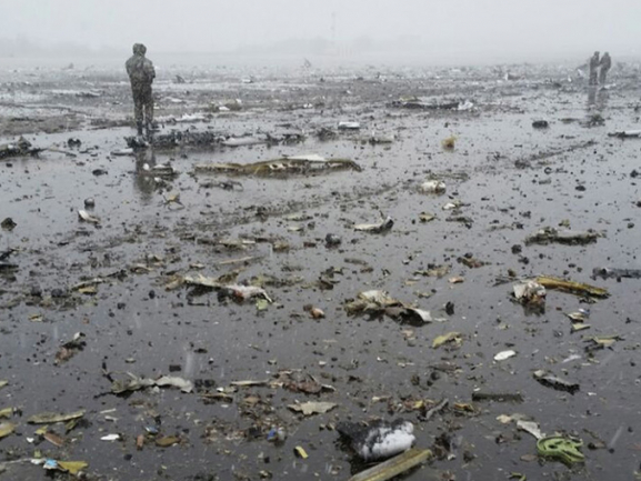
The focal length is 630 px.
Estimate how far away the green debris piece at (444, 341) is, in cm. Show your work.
Edges: (432, 343), (460, 336)
Physical size: about 29.0 cm
Apparent size = sqrt((460 - 432)^2 + (343 - 336)^2) = 29 px
Depth = focal length * physical size / apparent size = 630 * 29.0 / 29 = 630.0 cm
